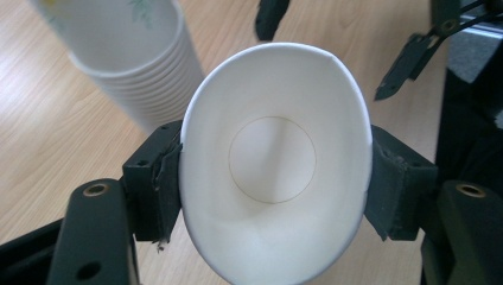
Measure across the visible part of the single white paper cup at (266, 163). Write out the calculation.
True size ~ 6.5 cm
Endpoints: (180, 163), (370, 163)
Size in the image = 370 - 180 = 190 px
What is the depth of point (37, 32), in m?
0.302
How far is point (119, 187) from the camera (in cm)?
6.9
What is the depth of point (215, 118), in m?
0.104
